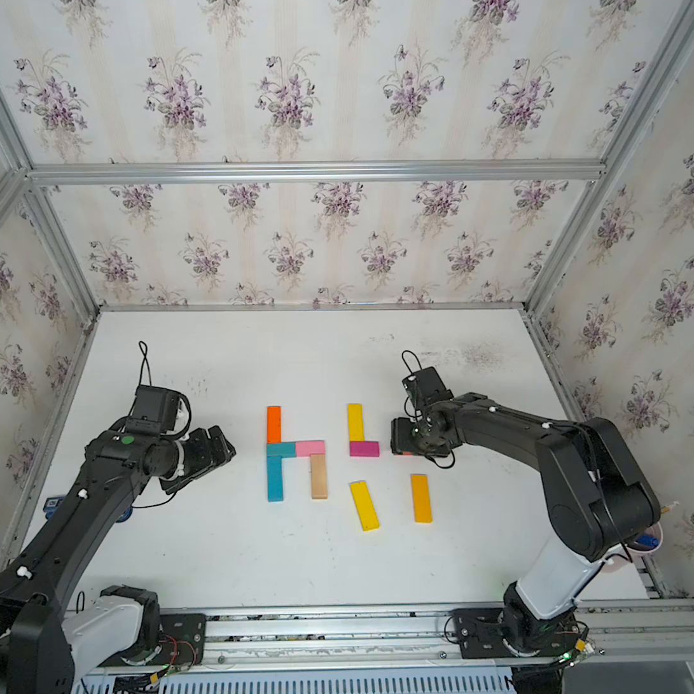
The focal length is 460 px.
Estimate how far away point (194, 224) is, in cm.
108.8
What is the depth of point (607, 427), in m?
0.516
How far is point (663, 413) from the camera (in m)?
0.865
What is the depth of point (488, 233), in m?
1.114
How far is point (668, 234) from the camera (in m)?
0.844
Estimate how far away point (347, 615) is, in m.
0.784
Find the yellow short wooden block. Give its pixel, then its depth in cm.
(356, 415), 101.1 cm
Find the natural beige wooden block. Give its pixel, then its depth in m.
(319, 464), 0.939 m
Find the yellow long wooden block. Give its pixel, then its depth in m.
(368, 520), 0.875 m
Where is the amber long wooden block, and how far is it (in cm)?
(423, 504), 89.1 cm
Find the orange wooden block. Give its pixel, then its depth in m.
(274, 413), 1.013 m
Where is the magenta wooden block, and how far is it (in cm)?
(356, 448), 96.6 cm
